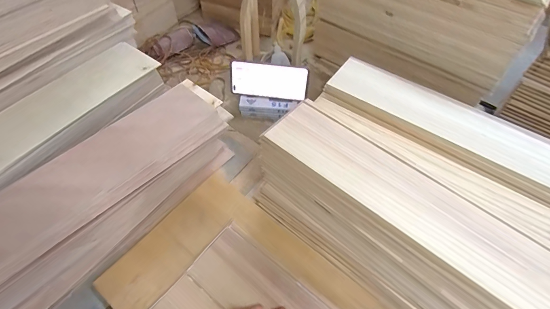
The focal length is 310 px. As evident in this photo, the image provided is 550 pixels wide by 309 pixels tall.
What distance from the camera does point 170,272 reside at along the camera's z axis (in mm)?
471

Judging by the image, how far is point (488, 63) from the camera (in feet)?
1.773

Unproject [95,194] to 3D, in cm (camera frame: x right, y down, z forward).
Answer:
(-23.6, 5.2, 40.1)

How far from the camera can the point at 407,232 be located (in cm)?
35.0

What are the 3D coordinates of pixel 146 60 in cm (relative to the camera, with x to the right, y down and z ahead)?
(-22.1, -16.1, 52.6)

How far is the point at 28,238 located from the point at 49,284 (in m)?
0.099

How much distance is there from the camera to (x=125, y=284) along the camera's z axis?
0.456 meters

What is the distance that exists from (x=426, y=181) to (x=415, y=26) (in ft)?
1.175

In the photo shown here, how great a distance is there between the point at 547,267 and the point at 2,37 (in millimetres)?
686

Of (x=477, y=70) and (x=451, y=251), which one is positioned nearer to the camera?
(x=451, y=251)

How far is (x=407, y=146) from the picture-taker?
483 millimetres

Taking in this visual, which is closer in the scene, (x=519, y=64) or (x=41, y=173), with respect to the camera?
(x=41, y=173)

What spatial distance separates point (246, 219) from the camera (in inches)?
20.93

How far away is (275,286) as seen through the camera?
0.460m

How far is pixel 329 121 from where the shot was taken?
0.418 metres

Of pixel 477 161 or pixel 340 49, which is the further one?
pixel 340 49

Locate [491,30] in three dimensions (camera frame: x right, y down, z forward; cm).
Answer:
(35.9, -20.5, 50.6)

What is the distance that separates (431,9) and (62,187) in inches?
25.40

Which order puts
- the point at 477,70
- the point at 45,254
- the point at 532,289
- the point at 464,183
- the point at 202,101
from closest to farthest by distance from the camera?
the point at 532,289 < the point at 45,254 < the point at 464,183 < the point at 202,101 < the point at 477,70

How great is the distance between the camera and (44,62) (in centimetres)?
46.0

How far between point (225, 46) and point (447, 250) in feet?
2.253

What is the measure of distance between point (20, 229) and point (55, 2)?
0.309m

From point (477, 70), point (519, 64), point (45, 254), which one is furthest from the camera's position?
point (519, 64)
